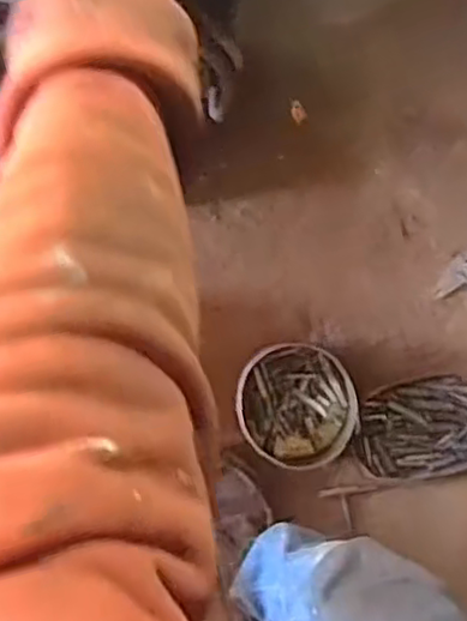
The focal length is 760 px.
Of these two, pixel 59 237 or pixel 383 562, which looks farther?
pixel 383 562

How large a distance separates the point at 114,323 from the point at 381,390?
42.79 inches

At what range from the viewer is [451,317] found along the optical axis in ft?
4.321

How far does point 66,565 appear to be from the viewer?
20.4 centimetres

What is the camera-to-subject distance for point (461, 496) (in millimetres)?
1295

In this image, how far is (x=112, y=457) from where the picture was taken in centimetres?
22.6

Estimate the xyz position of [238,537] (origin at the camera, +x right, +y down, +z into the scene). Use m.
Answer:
(0.003, 0.331, 1.201)

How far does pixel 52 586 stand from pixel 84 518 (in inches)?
0.78

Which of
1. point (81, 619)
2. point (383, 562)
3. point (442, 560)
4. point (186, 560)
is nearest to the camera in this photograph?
point (81, 619)

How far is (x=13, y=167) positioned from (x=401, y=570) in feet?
2.163

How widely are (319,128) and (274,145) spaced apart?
0.289 ft

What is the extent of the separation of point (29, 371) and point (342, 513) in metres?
1.117

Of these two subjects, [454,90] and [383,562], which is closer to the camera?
[383,562]

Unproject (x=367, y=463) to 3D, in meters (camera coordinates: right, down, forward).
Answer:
(0.211, 0.236, 1.288)

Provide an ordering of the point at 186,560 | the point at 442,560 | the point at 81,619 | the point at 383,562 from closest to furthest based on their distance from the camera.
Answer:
the point at 81,619
the point at 186,560
the point at 383,562
the point at 442,560

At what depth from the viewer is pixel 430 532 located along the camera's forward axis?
128.6 cm

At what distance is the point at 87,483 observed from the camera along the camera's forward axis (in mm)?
218

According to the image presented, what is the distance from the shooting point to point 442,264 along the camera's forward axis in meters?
1.313

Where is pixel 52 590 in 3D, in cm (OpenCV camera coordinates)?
(-4.6, 6.8, 19.8)

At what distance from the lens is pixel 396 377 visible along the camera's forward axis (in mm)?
1303

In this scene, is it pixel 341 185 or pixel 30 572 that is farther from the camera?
pixel 341 185

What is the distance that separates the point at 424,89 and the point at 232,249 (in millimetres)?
444

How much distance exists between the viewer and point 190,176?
128.7 centimetres
